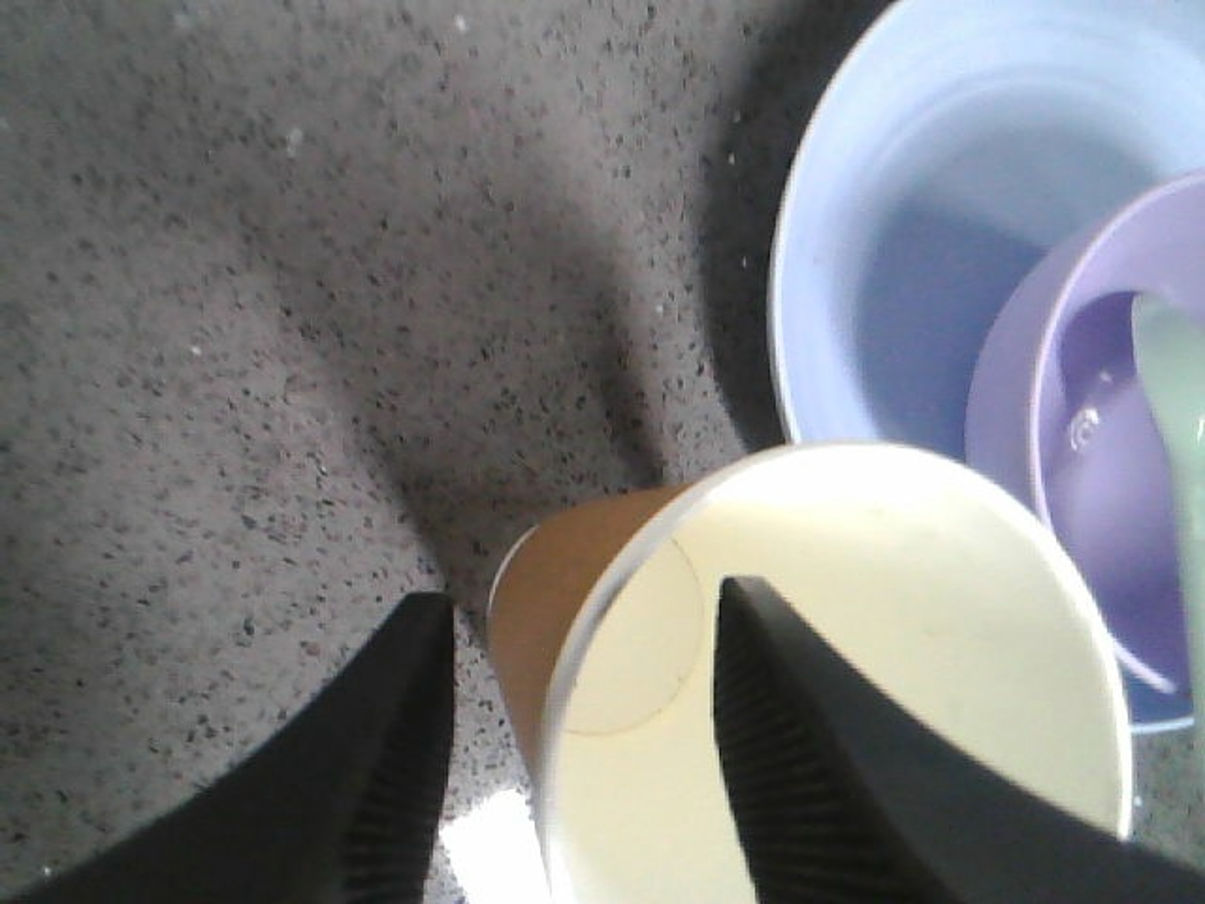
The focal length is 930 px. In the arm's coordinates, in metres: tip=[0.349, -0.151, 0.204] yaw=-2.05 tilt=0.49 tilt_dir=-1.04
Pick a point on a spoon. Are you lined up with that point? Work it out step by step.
Spoon: at (1170, 339)
Spot straight below the gripper: (586, 643)
Error right in the picture ≈ 0.215 m
Error up in the picture ≈ 0.059 m
Picture right, in the arm's axes = (cos(yaw), sin(yaw)) = (cos(-2.05), sin(-2.05)) = (-0.461, -0.887)
Picture up, in the arm's axes = (-sin(yaw), cos(yaw)) = (0.887, -0.461)
Move = error right × picture right + error up × picture up = 0.215 × (-0.461, -0.887) + 0.059 × (0.887, -0.461) = (-0.047, -0.218) m
Goal = tip + move = (0.349, -0.151) + (-0.047, -0.218) = (0.302, -0.369) m
Distance to move = √((-0.047)² + (-0.218)²) = 0.223 m
Lined up (within 0.02 m)? 0.223 ≥ 0.02, so no
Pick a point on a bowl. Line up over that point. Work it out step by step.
Bowl: at (1060, 424)
Spot straight below the gripper: (586, 643)
Error right in the picture ≈ 0.179 m
Error up in the picture ≈ 0.033 m
Picture right, in the arm's axes = (cos(yaw), sin(yaw)) = (cos(-2.05), sin(-2.05)) = (-0.461, -0.887)
Picture up, in the arm's axes = (-sin(yaw), cos(yaw)) = (0.887, -0.461)
Move = error right × picture right + error up × picture up = 0.179 × (-0.461, -0.887) + 0.033 × (0.887, -0.461) = (-0.053, -0.174) m
Goal = tip + move = (0.349, -0.151) + (-0.053, -0.174) = (0.296, -0.325) m
Distance to move = √((-0.053)² + (-0.174)²) = 0.182 m
Lined up before the move (within 0.02 m)? 0.182 ≥ 0.02, so no
